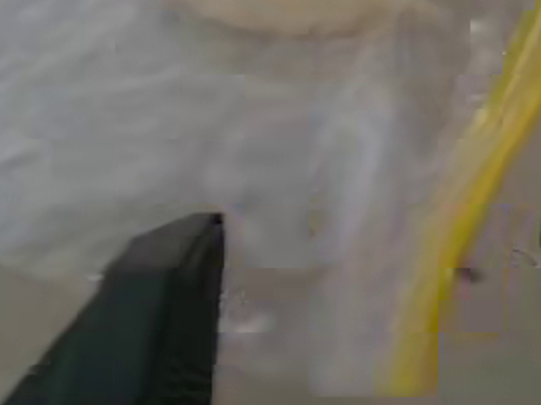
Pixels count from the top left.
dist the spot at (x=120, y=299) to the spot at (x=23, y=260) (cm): 8.7
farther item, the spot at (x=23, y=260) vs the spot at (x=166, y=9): spot at (x=166, y=9)
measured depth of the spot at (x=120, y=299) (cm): 7.5
